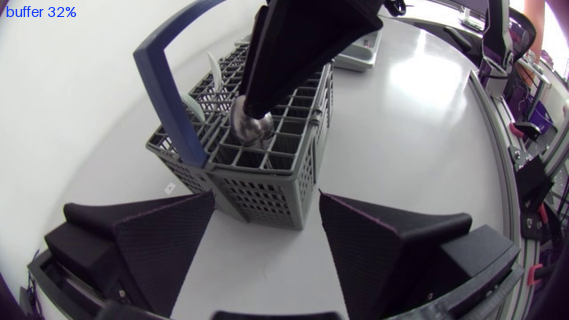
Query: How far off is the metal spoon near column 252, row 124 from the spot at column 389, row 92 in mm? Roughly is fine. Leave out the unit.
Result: 328
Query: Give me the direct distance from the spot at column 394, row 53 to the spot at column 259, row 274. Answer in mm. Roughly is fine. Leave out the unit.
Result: 579
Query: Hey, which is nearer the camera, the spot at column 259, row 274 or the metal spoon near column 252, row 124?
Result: metal spoon near column 252, row 124
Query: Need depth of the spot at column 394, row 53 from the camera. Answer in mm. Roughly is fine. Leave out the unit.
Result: 444
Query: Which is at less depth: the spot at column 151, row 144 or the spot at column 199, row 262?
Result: spot at column 151, row 144
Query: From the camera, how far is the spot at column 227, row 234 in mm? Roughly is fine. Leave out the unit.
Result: 217
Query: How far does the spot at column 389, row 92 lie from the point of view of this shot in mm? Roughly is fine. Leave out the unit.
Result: 336
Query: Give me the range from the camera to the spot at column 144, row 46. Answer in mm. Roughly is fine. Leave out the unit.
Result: 76
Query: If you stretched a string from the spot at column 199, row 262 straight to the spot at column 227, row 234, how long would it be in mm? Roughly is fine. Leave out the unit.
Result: 50
